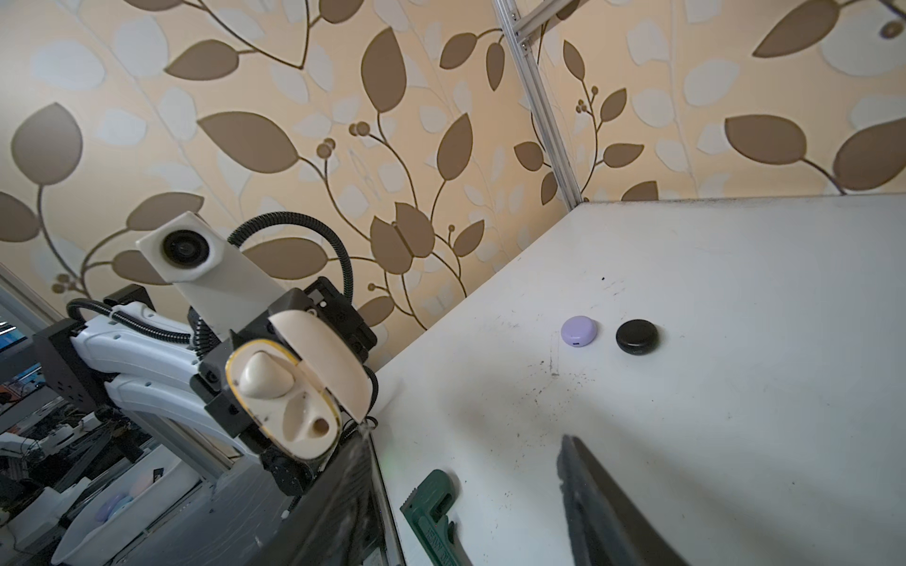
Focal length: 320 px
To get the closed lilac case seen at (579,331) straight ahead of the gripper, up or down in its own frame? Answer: down
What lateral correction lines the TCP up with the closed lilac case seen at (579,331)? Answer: 169 mm right
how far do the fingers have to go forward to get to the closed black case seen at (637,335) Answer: about 260 mm
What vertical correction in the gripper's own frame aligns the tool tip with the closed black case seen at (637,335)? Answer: 156 mm down
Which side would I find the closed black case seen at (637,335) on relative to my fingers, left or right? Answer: right
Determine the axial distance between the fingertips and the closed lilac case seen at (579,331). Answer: about 309 mm
